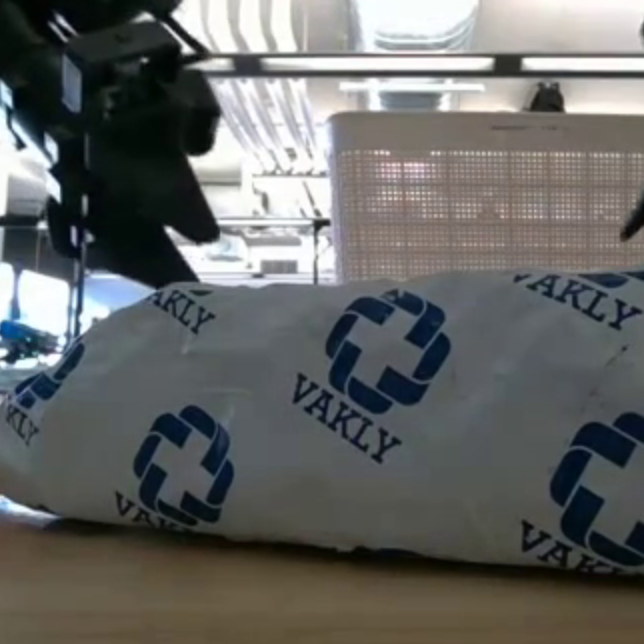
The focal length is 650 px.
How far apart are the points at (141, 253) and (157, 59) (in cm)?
11.1
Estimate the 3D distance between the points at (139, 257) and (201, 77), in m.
0.118
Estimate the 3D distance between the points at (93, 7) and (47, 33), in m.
0.030
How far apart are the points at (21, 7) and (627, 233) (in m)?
0.357
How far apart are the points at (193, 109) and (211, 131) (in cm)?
2.5
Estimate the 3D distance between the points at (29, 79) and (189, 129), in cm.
9.2
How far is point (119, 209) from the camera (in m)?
0.402
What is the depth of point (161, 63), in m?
0.340
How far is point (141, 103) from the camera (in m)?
0.325
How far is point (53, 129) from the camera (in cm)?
34.4
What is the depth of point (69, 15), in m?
0.383
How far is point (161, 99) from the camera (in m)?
0.332
